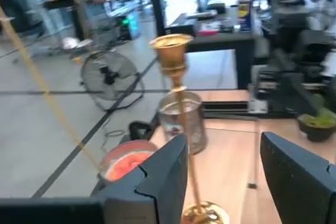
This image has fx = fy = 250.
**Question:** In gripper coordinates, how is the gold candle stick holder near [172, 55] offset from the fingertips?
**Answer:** 1.2 inches to the left, 0.7 inches up, 4.2 inches forward

